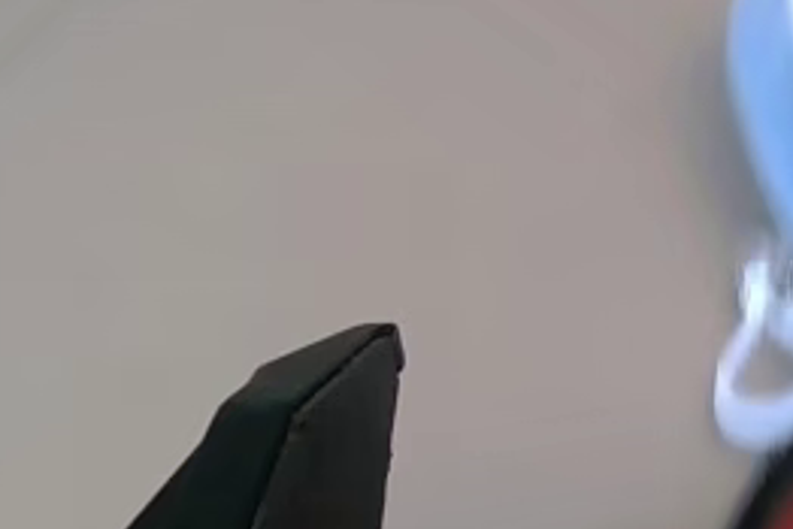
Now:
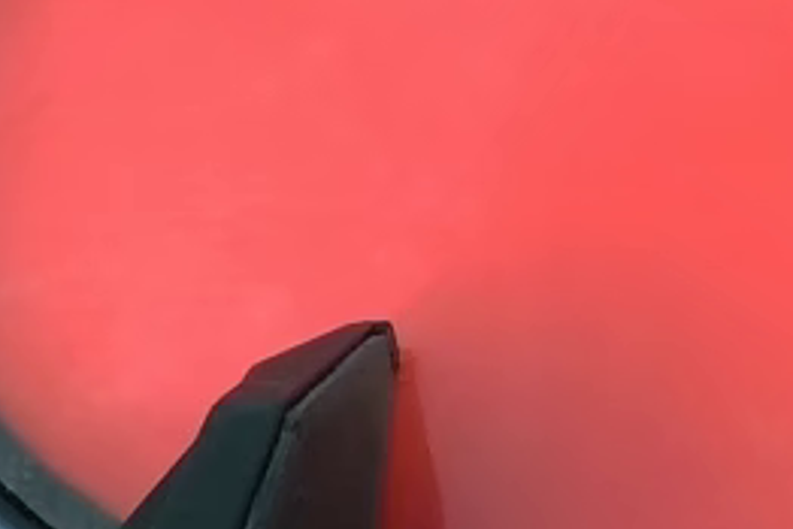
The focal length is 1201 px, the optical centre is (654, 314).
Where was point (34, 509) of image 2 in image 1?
out of view
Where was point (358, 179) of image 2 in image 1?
out of view
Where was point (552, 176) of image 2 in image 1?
out of view
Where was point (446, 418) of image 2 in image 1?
out of view
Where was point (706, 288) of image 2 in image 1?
out of view
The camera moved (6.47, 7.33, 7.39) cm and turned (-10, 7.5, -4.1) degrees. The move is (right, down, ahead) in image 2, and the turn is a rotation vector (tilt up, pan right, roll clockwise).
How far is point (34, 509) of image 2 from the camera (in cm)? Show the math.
Same point in image 1: out of view, so can't triangulate
Depth ≈ 11.4 cm
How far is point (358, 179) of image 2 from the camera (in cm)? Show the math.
Same point in image 1: out of view, so can't triangulate
Depth ≈ 13.3 cm
